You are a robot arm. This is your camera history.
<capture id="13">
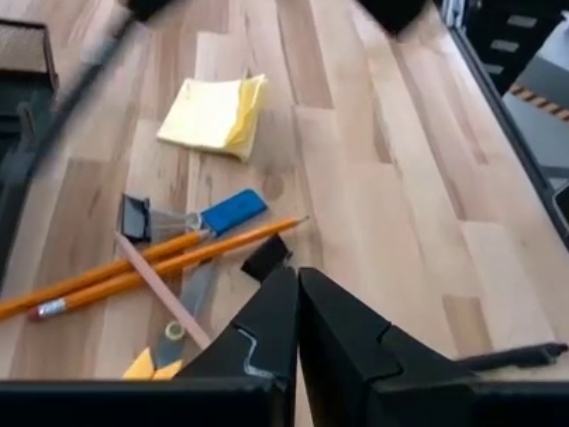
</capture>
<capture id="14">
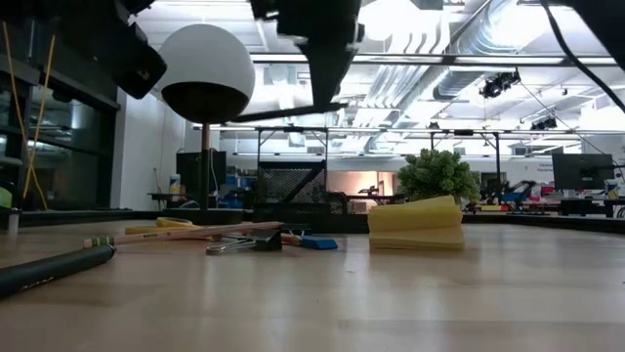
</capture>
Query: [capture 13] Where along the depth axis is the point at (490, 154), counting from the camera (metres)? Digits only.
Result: 0.437
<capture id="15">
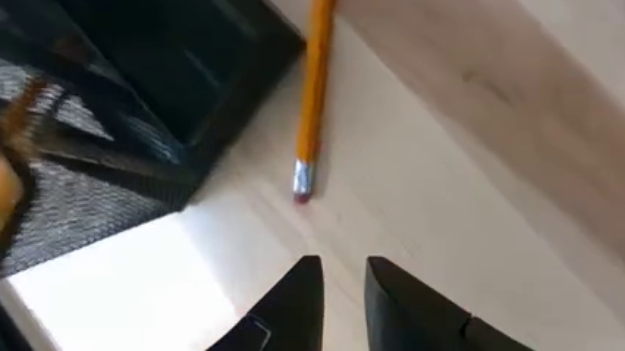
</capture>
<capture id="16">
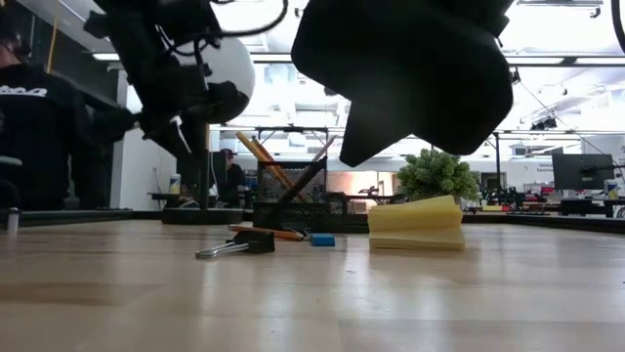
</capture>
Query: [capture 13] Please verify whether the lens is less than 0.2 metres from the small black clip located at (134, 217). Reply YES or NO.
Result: NO
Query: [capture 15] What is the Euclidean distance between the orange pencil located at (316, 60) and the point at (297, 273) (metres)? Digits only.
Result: 0.114
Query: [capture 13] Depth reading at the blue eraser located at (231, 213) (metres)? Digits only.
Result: 0.319
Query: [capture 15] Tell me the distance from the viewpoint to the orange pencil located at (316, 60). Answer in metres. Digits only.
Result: 0.187
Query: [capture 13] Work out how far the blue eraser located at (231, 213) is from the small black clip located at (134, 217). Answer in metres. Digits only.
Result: 0.066
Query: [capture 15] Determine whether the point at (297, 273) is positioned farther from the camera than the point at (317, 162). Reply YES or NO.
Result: NO
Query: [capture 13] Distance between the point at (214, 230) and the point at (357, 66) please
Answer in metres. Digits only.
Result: 0.267
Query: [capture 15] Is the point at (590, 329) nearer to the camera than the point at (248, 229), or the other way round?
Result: point at (590, 329)
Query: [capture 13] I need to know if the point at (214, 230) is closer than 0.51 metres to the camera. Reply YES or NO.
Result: YES
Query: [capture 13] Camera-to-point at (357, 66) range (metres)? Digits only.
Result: 0.479
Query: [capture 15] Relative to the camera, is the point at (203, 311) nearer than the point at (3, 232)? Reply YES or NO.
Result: NO
